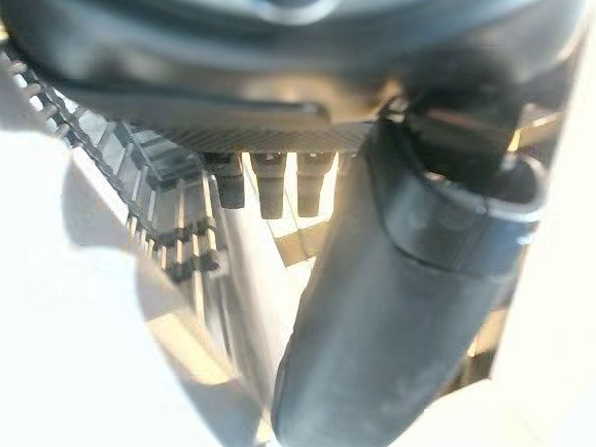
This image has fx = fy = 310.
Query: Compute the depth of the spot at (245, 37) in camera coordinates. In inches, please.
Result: 1.9 inches, roughly.
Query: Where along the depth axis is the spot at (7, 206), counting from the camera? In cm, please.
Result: Roughly 6.3 centimetres.
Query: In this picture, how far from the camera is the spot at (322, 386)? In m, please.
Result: 0.066 metres from the camera.
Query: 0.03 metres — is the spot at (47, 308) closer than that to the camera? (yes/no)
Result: No
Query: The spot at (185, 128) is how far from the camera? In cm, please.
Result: Roughly 6.5 centimetres.
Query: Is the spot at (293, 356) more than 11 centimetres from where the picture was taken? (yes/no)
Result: No
